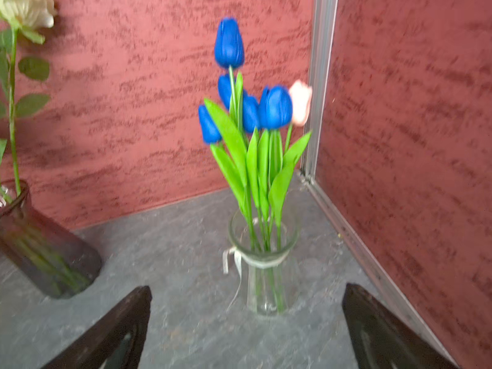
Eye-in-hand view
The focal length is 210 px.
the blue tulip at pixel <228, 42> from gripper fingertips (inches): 8.7
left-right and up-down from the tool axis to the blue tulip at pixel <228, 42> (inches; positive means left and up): 0.7, 4.4
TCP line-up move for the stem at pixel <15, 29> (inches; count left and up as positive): 12.5, 5.3
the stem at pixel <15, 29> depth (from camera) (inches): 11.1
